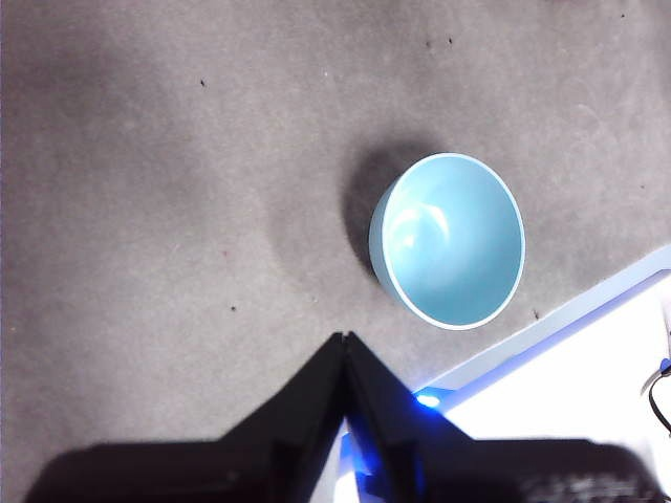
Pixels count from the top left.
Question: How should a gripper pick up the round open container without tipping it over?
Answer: Grip it gently by its rim or side wall and lift it straight up, keeping it level.

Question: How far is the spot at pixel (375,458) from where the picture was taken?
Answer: That's 8.1 cm.

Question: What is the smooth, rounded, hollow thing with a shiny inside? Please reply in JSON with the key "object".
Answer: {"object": "bowl"}

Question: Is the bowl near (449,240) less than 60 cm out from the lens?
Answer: yes

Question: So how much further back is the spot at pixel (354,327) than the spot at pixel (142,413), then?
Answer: by 6.5 cm

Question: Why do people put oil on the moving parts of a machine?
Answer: Oil reduces friction, so the parts move smoothly and wear out more slowly.

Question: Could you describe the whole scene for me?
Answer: A light blue bowl sits on a mottled grey-brown surface with a few dark specks on it. The dark, blurry fingers of a gripper reach in from the bottom edge. At the lower right there is a bright white area with a pale border, a bluish glow and a bit of dark cable.

